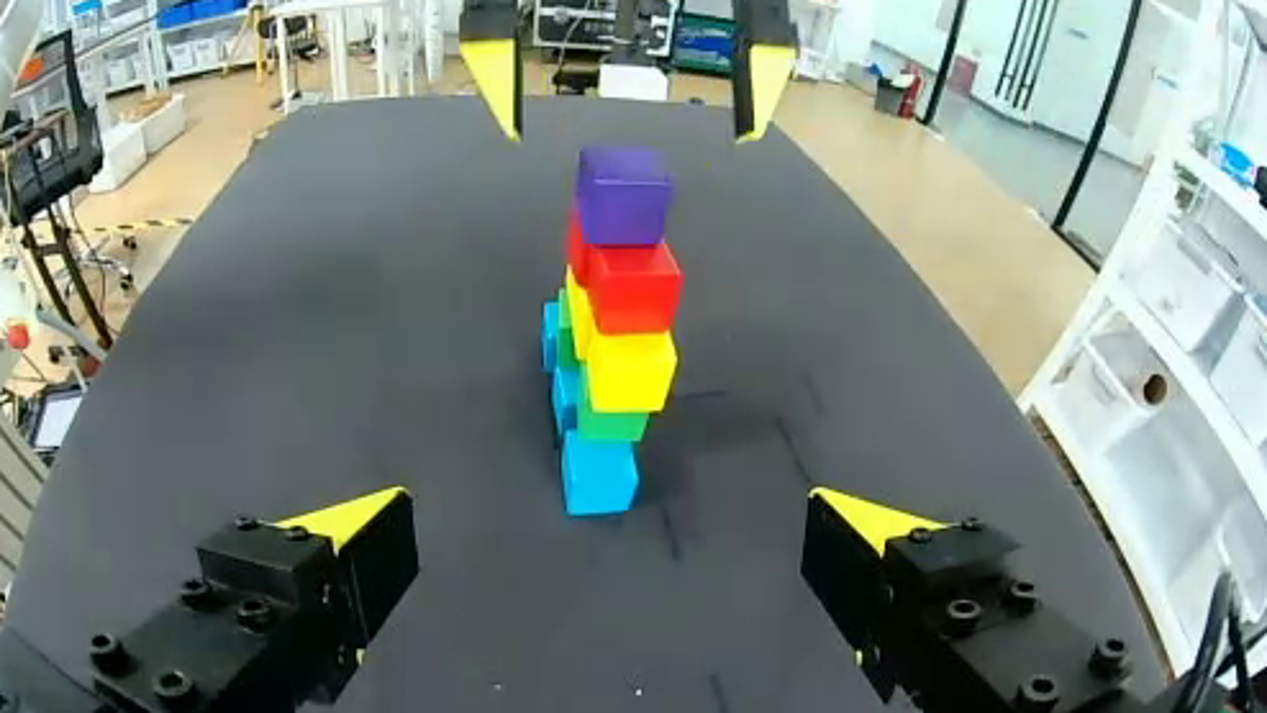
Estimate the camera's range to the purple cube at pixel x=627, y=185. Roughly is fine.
Roughly 19 centimeters from the viewpoint.
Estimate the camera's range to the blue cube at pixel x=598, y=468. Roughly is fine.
Roughly 24 centimeters from the viewpoint.
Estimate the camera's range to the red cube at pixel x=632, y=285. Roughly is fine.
Roughly 20 centimeters from the viewpoint.
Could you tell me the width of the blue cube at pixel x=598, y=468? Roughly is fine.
About 3 centimeters across.
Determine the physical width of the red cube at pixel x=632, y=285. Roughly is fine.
About 3 centimeters.
